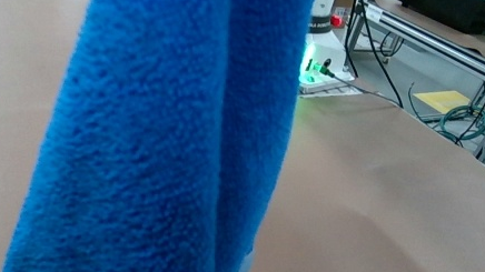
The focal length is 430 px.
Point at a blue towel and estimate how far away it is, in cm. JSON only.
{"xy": [162, 149], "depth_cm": 12.2}
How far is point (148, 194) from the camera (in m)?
0.12
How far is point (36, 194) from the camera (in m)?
0.14
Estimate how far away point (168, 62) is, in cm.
11.6
